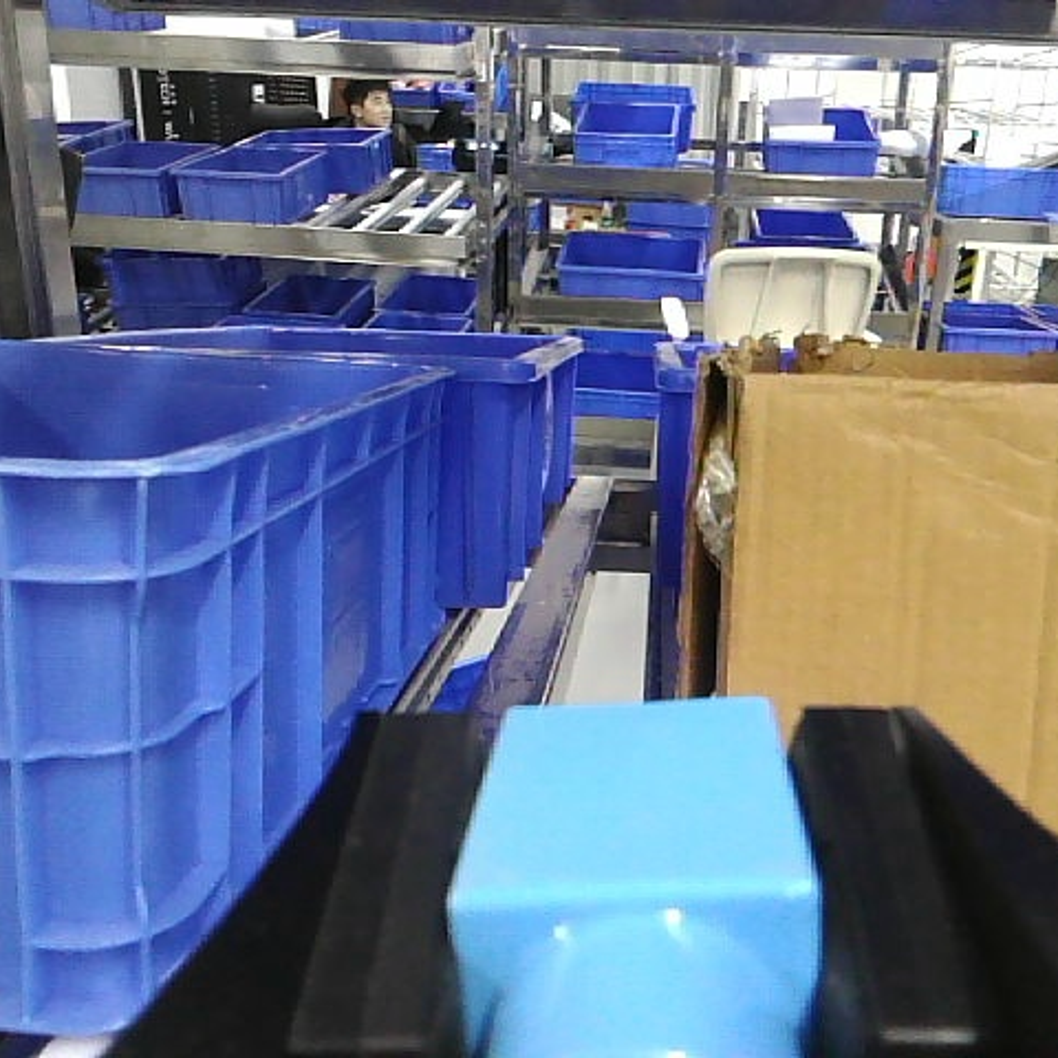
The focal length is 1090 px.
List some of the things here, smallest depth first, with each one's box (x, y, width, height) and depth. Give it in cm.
large blue plastic bin: [148, 328, 434, 278], 69.8 cm
white plastic chair: [703, 247, 179, 99], 238.6 cm

